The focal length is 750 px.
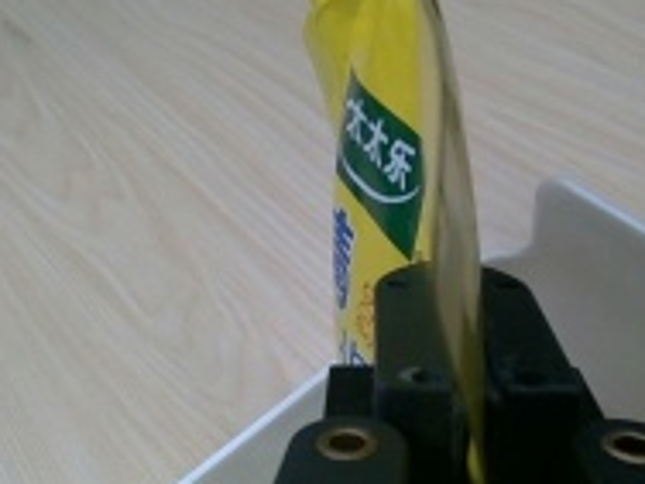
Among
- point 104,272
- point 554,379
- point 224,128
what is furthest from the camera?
point 224,128

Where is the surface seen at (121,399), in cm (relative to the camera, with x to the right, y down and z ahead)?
(-8.5, 6.7, 31.9)

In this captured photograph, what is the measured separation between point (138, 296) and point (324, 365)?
0.344 ft

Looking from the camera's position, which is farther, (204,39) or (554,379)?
(204,39)

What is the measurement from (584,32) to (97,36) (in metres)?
0.325

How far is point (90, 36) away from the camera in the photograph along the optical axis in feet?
1.743

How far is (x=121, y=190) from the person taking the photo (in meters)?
0.411

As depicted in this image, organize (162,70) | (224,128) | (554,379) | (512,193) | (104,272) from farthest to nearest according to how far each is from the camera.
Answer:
(162,70) → (224,128) → (104,272) → (512,193) → (554,379)

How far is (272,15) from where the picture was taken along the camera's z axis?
1.593ft

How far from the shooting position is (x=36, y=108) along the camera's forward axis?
49.0 centimetres

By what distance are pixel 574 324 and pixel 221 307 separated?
16.3 cm

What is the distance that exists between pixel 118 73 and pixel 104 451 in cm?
27.1

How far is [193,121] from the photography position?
1.421ft

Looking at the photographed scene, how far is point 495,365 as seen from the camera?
80mm

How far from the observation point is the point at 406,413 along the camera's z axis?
7.6 cm

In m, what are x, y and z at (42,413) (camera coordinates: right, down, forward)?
(-0.120, 0.074, 0.325)

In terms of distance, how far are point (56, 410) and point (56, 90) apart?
0.812 ft

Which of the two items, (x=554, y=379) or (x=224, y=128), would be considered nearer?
(x=554, y=379)

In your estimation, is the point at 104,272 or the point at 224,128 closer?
the point at 104,272

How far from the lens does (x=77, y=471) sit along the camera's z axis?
0.989 feet

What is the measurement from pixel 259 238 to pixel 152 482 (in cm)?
12.2

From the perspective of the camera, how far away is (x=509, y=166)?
344 millimetres

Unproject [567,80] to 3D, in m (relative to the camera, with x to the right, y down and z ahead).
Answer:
(0.124, -0.081, 0.372)
